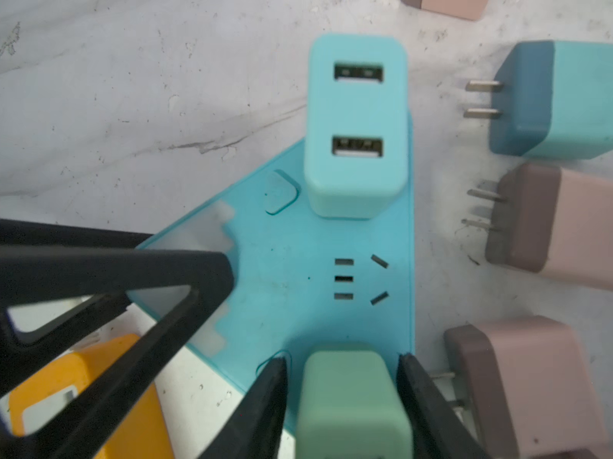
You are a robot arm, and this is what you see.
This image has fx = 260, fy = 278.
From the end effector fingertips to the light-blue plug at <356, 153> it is 7.3 cm.
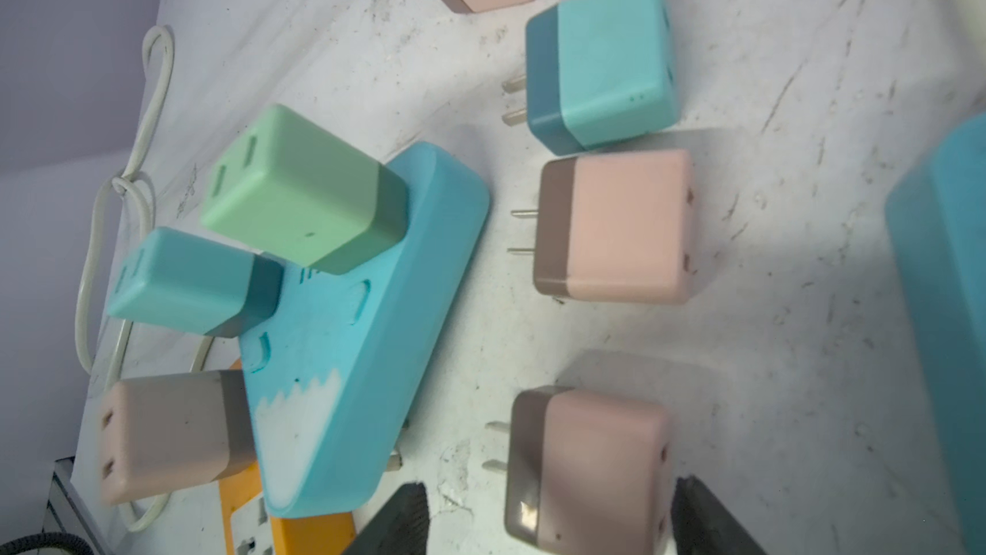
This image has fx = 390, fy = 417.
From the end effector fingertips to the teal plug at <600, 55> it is 11.8 cm.
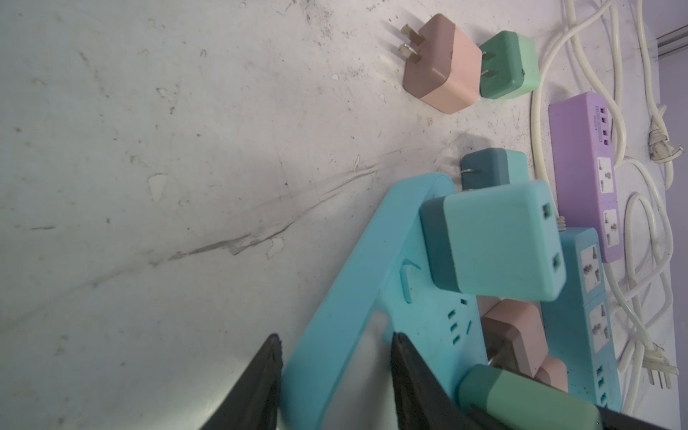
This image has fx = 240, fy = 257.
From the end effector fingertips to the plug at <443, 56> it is 16.3 cm.
